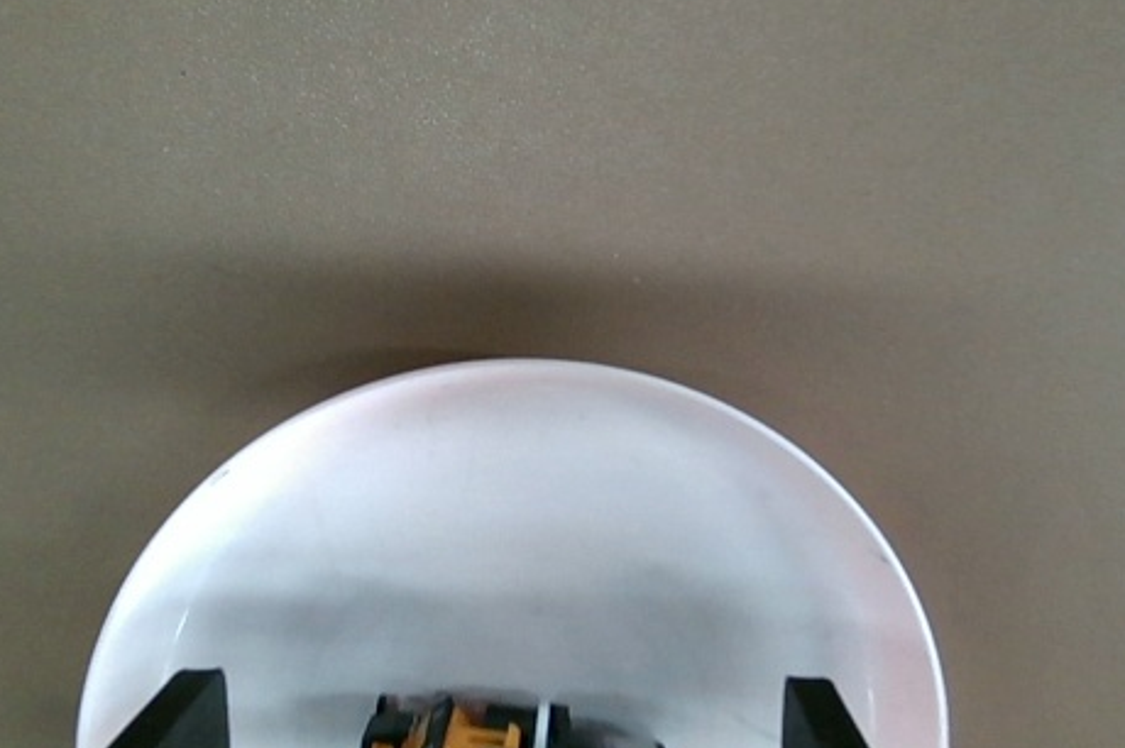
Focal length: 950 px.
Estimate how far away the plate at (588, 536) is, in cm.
19.7
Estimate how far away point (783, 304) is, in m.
0.205
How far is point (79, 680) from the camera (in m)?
0.210
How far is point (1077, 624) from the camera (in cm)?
22.3
